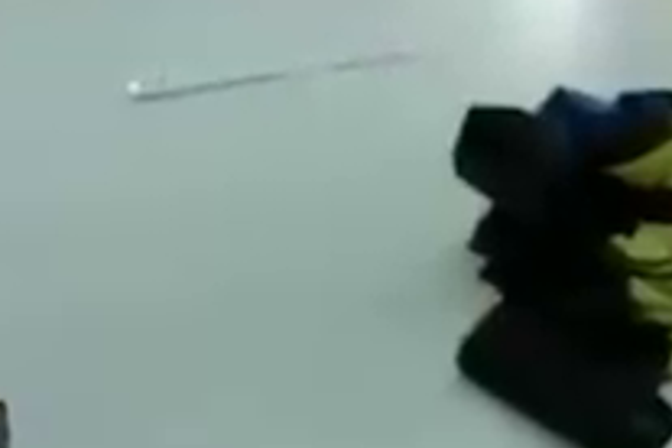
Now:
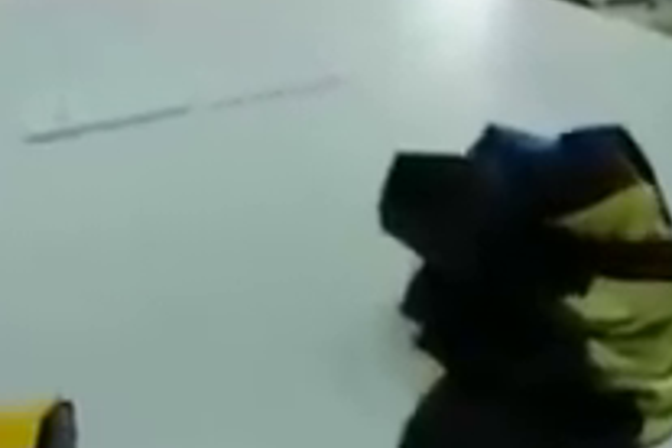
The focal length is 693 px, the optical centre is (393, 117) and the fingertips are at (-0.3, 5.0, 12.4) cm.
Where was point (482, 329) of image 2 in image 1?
[541, 268]
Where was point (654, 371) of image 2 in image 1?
out of view
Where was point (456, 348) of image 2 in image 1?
[514, 280]
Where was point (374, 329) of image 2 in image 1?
[442, 266]
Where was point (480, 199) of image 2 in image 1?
[548, 152]
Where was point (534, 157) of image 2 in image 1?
[595, 116]
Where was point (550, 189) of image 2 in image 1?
[605, 143]
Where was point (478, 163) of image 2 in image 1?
[546, 121]
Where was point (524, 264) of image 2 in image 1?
[582, 211]
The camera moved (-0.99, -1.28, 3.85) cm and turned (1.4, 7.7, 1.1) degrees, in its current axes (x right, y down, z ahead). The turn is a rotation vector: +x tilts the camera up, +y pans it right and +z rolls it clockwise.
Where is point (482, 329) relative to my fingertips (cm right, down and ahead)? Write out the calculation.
In image 1: (541, 268)
Lens distortion: too large to triangulate
Depth ~ 27.6 cm
Right of the camera ~ 3.7 cm
Down from the camera ~ 8.8 cm
From the fingertips = (right, down, depth) - fingertips = (3.7, 8.8, 27.6) - (-0.3, 5.0, 12.4) = (4.0, 3.8, 15.2) cm
If I closed now, would that point be between the fingertips? no
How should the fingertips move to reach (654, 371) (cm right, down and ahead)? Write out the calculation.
In image 1: out of view, so can't triangulate
Depth ~ 26.1 cm
Right of the camera ~ 10.9 cm
Down from the camera ~ 10.7 cm
From the fingertips = (right, down, depth) - fingertips = (10.9, 10.7, 26.1) - (-0.3, 5.0, 12.4) = (11.2, 5.7, 13.7) cm
If I closed now, would that point be between the fingertips? no
